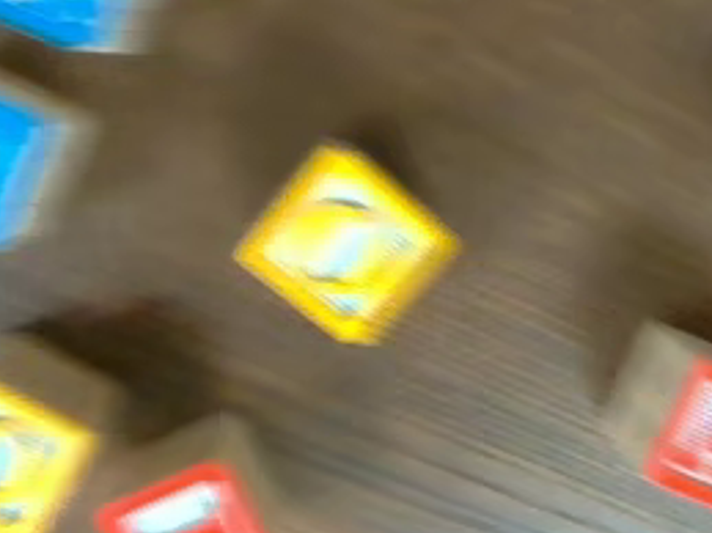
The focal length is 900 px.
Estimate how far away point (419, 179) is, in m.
0.211
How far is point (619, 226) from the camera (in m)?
0.216
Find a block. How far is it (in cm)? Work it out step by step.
Location: (345, 245)
Edges: (283, 194), (410, 298)
Apparent size = sqrt((410 - 283)^2 + (298 - 194)^2) = 164 px
Physical size ≈ 3.4 cm
Depth = focal length * physical size / apparent size = 900 * 3.4 / 164 = 18.7 cm
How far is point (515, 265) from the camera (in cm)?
21.6
